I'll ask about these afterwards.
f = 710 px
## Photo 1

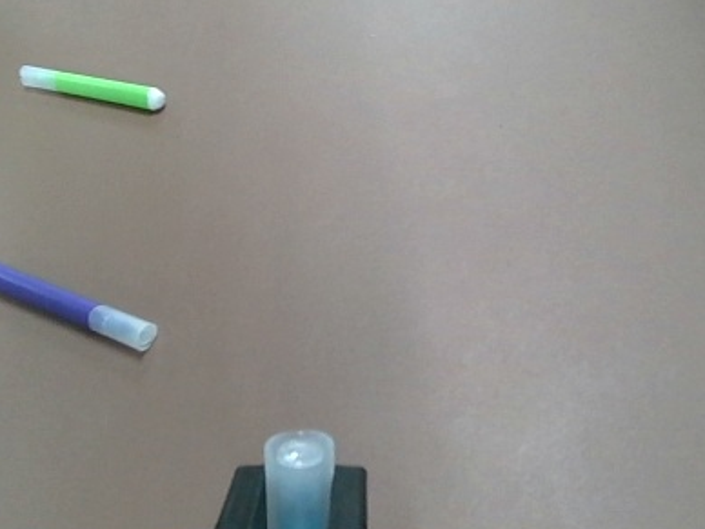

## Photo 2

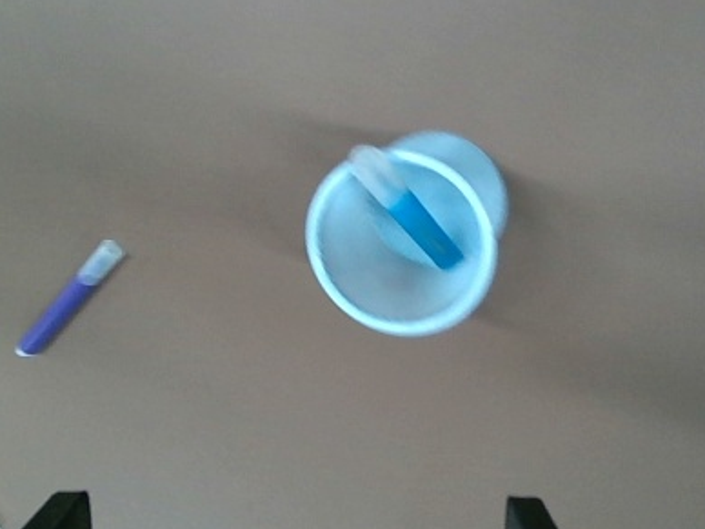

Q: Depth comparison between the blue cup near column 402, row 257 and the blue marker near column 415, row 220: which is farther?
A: The blue cup
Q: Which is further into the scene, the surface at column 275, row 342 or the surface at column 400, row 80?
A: The surface at column 275, row 342
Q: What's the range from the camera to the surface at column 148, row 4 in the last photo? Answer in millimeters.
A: Approximately 434 millimeters
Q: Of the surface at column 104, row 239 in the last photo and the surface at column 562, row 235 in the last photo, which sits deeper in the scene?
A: The surface at column 104, row 239 in the last photo
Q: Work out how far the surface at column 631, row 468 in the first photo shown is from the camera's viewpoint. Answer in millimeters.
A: Approximately 296 millimeters
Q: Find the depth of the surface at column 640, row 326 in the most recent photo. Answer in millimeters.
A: Approximately 405 millimeters
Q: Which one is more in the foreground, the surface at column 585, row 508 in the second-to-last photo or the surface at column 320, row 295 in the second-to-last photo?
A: The surface at column 585, row 508 in the second-to-last photo
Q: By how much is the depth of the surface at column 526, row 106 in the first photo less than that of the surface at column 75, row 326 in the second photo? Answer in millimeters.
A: 98 millimeters
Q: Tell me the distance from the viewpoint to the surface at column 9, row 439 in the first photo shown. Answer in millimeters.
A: Approximately 357 millimeters
